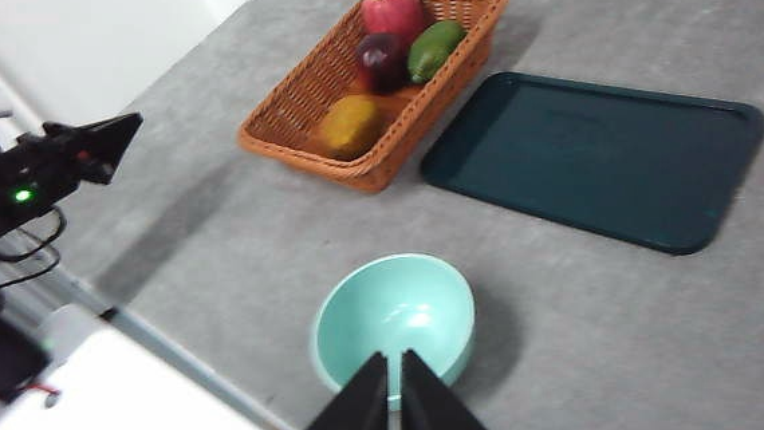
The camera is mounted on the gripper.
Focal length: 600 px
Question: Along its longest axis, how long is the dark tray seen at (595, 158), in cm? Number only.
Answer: 27.1

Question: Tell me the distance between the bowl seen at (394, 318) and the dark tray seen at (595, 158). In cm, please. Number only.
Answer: 22.8

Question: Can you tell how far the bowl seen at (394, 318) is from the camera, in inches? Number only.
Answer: 19.0

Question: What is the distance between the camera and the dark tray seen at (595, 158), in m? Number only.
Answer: 0.534

